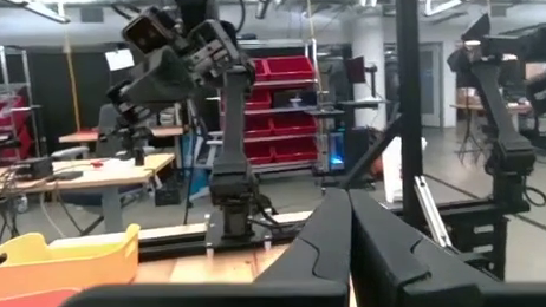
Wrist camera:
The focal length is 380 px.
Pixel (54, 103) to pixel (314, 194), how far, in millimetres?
Approximately 3014 mm

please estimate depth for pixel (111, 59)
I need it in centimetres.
Approximately 453.8 cm

